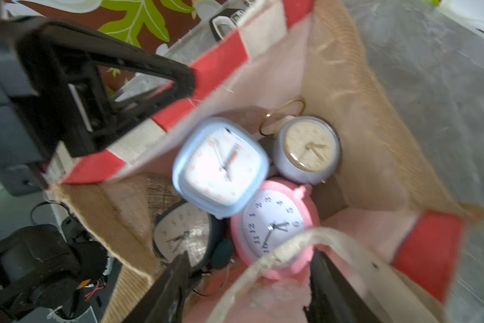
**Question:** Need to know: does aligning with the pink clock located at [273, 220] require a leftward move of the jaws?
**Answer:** nope

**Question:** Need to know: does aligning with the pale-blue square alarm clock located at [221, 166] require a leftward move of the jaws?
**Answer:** yep

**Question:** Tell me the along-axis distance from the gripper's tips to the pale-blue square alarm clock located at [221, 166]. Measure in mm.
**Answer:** 124 millimeters

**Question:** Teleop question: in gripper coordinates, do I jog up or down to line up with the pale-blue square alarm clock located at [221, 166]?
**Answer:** down

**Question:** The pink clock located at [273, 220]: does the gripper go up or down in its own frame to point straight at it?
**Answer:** down

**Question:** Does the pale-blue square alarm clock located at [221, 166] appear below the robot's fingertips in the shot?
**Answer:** nope

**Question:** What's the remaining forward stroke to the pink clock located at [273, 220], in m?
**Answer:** 0.126 meters

